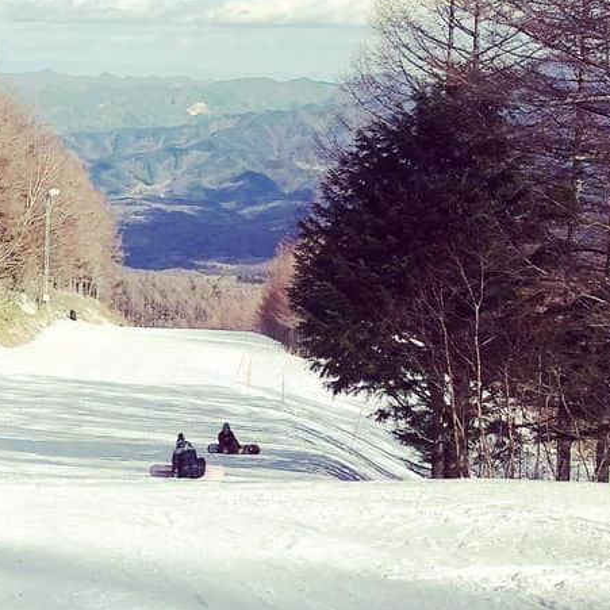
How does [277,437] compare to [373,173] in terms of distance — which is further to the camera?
[277,437]

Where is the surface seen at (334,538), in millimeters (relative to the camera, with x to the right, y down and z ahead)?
(187, 1574, 7794)

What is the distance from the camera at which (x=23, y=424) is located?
19.6m

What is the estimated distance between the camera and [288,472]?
17.1 metres

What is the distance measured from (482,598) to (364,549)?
3.71ft

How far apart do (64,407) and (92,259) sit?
4552cm

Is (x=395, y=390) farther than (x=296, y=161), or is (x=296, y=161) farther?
(x=296, y=161)

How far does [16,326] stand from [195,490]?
28942mm

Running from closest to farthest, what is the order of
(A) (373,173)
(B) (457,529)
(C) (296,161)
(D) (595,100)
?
(B) (457,529), (D) (595,100), (A) (373,173), (C) (296,161)

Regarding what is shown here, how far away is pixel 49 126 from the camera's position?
68.1m

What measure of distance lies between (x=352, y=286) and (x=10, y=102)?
156 feet

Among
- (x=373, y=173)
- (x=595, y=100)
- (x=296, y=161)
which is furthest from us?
(x=296, y=161)

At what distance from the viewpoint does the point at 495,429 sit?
15.4m

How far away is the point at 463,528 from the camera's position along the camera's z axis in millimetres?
8109

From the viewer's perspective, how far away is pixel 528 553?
7460 millimetres

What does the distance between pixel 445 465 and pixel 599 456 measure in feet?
8.45

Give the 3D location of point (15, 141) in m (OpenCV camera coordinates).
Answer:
(-14.04, -7.96, 53.75)

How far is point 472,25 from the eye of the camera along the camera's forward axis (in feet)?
63.0

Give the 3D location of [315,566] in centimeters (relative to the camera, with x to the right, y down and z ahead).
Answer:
(5, 161, 713)

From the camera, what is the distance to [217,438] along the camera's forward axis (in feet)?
66.9

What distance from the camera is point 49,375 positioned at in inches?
1132

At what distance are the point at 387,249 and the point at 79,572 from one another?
953 cm

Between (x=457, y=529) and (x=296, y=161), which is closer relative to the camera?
(x=457, y=529)
